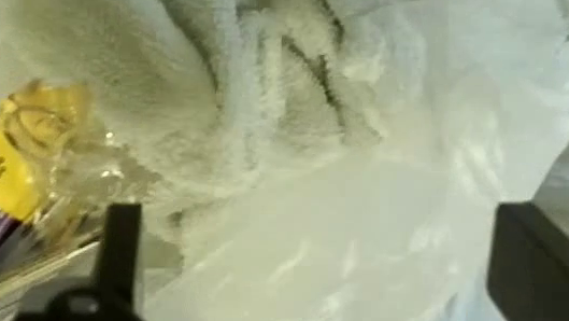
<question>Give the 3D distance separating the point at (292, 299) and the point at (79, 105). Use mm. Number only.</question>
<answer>115</answer>
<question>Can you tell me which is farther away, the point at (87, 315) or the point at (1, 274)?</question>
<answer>point at (1, 274)</answer>
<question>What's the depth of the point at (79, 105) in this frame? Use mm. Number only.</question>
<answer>307</answer>
